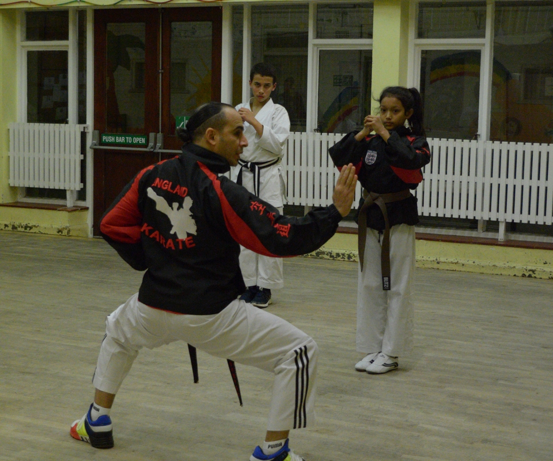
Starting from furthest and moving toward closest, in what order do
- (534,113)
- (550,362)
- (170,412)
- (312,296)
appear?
(534,113), (312,296), (550,362), (170,412)

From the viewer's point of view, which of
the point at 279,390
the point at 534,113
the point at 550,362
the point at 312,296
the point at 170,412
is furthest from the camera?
the point at 534,113

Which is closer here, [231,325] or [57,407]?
[231,325]

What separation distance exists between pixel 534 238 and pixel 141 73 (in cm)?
472

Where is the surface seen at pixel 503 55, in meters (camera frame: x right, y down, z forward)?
(2.28, -1.75, 8.01)

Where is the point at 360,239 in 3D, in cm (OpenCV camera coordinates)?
(48, 5, 457)

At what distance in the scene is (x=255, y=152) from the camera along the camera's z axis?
6.04 meters

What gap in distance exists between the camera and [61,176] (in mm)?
9461

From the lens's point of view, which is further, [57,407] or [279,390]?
[57,407]

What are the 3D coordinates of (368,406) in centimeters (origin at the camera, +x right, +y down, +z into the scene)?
(46, 87, 396)

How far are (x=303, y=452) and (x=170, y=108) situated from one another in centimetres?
637

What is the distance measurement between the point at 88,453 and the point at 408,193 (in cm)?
224

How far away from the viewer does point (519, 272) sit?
25.1 ft

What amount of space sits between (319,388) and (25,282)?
3533mm

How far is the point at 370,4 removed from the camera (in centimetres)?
833

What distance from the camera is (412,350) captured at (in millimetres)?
4812

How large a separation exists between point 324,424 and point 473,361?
1.45 metres

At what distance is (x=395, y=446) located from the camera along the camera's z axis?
344 cm

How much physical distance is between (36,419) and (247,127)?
118 inches

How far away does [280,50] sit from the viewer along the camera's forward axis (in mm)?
8812

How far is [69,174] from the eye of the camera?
30.9 feet

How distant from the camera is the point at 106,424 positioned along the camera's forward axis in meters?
3.34

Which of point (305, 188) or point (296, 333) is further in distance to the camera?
point (305, 188)
